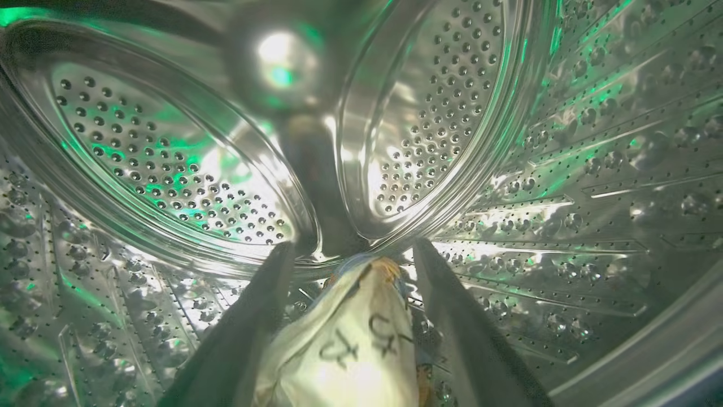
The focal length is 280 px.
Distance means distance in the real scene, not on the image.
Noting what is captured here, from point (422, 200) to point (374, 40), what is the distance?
177 mm

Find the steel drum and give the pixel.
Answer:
(169, 169)

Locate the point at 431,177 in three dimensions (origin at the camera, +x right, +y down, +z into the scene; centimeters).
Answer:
(8.1, -4.7, 32.3)

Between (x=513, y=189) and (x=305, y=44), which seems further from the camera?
(x=513, y=189)

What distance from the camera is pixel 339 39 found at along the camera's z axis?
0.242 metres

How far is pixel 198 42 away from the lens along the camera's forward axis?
0.736ft

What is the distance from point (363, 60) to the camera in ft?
0.842

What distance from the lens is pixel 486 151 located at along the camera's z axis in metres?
0.311

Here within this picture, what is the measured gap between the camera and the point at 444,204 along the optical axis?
0.339 m

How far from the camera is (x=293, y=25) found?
9.01 inches

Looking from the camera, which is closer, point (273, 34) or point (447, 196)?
point (273, 34)

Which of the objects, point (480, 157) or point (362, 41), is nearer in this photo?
point (362, 41)

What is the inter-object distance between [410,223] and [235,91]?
0.777 feet

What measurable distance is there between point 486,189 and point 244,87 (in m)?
0.273

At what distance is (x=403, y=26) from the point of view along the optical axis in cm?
24.6

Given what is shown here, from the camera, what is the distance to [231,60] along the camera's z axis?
0.779 ft

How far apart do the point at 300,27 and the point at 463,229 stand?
10.37 inches

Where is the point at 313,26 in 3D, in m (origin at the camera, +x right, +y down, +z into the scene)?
(-0.041, -0.164, 0.232)
